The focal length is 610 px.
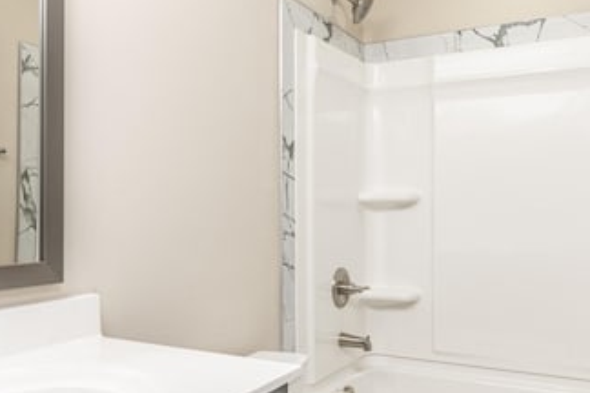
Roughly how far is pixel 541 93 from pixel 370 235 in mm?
955

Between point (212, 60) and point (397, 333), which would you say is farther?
point (397, 333)

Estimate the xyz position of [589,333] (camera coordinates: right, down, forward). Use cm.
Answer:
(118, 55, 249)

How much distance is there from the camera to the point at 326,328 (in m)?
2.47

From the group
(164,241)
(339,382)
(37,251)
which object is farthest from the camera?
(339,382)

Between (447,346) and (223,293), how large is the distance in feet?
4.18

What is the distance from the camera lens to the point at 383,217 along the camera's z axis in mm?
2884

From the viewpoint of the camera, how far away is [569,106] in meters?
2.54

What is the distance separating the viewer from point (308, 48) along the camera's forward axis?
93.8 inches

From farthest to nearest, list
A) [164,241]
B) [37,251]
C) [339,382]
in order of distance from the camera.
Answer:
[339,382], [164,241], [37,251]

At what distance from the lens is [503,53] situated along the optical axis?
8.69ft

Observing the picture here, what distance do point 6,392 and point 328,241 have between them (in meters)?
1.63

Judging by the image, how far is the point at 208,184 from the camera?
1.85m

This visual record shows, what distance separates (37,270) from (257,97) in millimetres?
1057

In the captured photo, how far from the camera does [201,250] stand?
1.81m

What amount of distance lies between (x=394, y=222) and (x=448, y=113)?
0.55 m

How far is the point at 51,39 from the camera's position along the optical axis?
4.32ft

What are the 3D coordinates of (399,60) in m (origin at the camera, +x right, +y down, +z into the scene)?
(0.48, -0.63, 2.88)

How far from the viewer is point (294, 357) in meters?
1.90

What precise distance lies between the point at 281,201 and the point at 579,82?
4.34 feet

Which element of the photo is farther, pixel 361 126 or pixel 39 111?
pixel 361 126

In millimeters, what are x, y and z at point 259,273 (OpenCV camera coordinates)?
(-125, 268, 2102)
